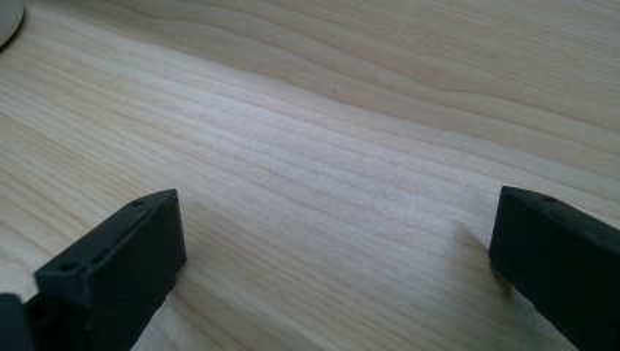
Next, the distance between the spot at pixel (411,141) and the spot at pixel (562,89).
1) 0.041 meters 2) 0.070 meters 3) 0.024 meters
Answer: 2) 0.070 meters
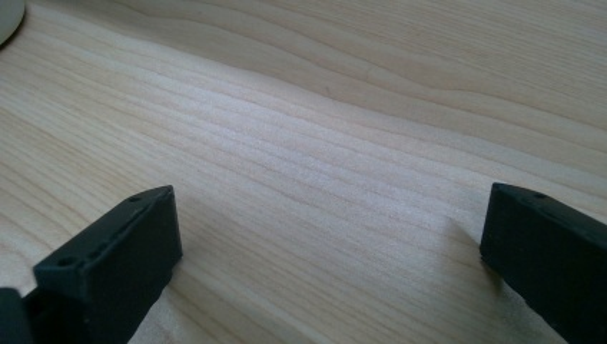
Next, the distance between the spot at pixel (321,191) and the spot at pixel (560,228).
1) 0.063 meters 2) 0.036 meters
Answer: 1) 0.063 meters
